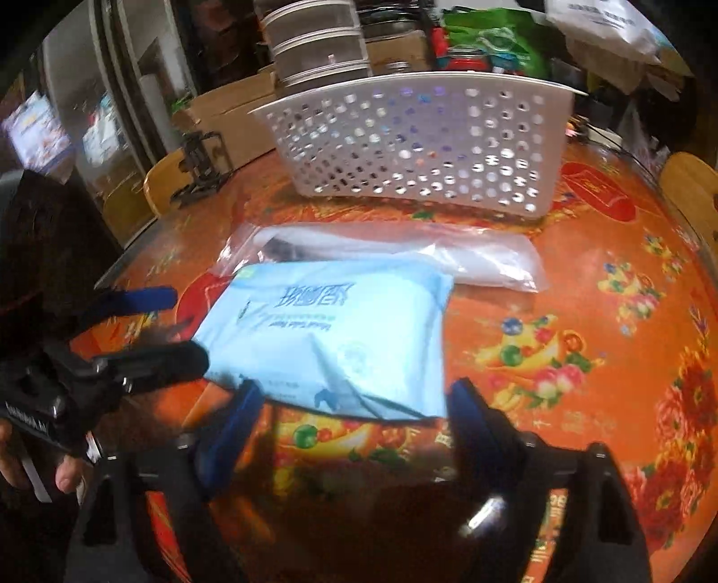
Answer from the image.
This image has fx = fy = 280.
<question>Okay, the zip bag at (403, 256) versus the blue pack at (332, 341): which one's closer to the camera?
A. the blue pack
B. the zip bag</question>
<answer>A</answer>
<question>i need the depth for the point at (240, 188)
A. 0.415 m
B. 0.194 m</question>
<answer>A</answer>
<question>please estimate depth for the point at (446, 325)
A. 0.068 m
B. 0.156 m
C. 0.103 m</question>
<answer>B</answer>
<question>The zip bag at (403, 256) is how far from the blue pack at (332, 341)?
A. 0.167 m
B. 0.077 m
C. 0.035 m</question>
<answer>B</answer>
